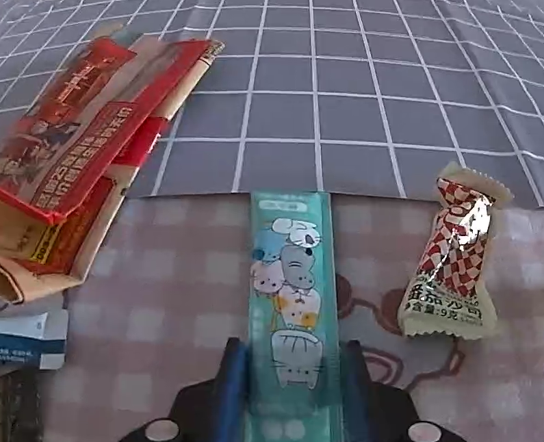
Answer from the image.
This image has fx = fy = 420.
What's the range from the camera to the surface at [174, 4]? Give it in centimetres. Estimated at 29.6 cm.
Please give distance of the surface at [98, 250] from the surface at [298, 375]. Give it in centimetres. Somewhere around 9.1 cm.
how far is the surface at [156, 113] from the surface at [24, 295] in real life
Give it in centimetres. The distance is about 10.4 cm.
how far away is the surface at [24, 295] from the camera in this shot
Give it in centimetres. Estimated at 11.6 cm.
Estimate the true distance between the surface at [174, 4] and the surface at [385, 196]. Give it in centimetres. Somewhere around 24.0 cm.
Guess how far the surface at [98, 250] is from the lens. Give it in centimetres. It's about 15.5 cm away.
